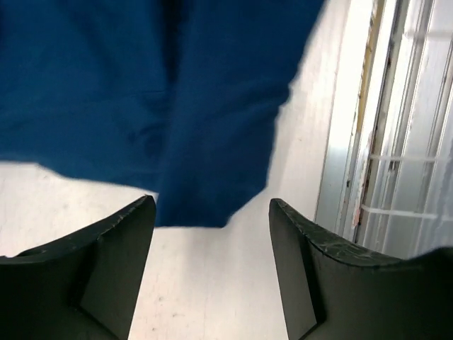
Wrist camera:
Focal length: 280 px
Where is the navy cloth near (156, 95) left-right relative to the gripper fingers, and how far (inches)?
1.7 in to the left.
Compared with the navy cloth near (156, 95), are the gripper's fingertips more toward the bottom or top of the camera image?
Bottom.
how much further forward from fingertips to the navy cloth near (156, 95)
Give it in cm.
9.6 cm.
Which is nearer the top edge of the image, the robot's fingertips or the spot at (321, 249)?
The robot's fingertips.
